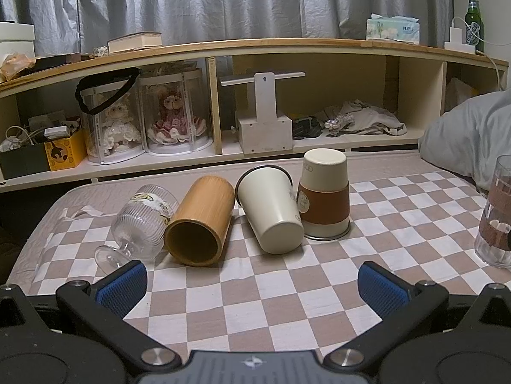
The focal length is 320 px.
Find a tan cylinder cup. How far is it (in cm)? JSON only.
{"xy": [211, 194], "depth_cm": 41.6}
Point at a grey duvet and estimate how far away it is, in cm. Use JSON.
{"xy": [461, 143], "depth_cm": 69.0}
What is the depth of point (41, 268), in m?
0.375
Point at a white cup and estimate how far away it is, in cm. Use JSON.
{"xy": [266, 198], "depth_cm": 40.8}
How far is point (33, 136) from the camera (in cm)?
78.1
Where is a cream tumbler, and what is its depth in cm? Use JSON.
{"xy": [323, 201], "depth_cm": 40.4}
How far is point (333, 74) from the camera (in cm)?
102.7
